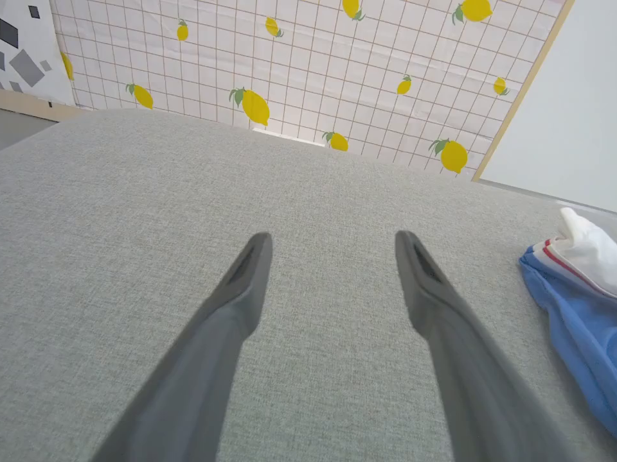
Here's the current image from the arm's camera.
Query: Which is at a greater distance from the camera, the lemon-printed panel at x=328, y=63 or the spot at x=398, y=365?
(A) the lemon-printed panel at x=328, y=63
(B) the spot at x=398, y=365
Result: A
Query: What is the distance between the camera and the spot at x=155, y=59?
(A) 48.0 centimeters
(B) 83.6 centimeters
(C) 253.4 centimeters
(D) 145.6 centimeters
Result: B
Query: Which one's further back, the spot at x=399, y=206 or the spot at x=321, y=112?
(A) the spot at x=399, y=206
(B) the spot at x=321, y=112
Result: B
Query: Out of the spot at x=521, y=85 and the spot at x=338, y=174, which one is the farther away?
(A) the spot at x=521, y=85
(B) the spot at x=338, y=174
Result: A
